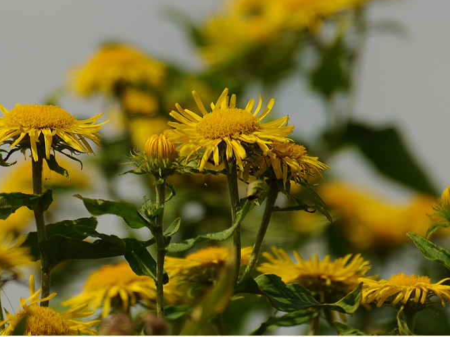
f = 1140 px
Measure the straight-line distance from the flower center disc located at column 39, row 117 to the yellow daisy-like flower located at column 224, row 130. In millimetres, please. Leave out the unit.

52

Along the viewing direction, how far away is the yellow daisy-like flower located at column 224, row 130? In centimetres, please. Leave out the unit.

32.0

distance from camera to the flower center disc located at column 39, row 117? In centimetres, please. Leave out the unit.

31.7

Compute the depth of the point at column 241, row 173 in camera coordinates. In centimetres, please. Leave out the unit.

32.7

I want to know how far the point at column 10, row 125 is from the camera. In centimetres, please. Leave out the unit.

31.8

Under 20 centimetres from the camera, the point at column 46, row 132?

no

